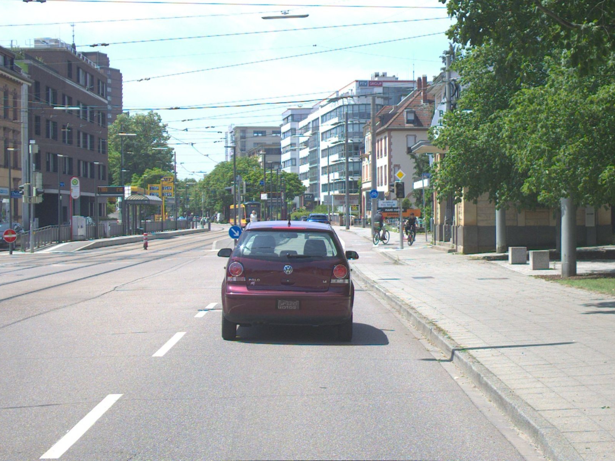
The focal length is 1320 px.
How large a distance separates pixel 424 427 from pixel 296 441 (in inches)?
44.3

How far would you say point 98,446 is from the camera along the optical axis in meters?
8.76

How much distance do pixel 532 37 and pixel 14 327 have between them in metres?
8.59

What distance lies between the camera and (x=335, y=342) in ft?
53.6

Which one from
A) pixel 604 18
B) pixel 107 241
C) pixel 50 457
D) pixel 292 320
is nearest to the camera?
pixel 50 457

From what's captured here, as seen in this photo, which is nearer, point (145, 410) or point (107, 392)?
point (145, 410)

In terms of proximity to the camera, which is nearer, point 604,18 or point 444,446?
point 444,446

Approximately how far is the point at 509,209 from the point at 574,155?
12487mm

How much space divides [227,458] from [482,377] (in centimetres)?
441

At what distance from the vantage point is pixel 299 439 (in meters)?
9.14

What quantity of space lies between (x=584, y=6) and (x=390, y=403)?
10243mm

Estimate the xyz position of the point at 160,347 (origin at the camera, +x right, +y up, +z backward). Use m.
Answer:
(-1.71, -1.36, -15.35)

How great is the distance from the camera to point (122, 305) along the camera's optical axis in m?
23.5

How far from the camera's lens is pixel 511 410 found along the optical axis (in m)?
10.2

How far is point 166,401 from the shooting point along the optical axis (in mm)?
10934

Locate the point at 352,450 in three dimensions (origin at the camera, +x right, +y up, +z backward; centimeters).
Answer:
(30, -144, -865)

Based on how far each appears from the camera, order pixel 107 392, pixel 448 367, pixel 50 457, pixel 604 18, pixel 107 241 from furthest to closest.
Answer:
pixel 107 241 > pixel 604 18 > pixel 448 367 > pixel 107 392 > pixel 50 457

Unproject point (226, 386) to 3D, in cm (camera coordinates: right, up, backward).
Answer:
(-73, -141, -1193)

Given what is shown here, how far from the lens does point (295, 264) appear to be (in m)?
15.4

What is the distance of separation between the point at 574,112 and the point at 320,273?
14.6 meters

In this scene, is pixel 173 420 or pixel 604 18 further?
pixel 604 18

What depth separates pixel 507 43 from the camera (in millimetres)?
20303

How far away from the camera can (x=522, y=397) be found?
416 inches
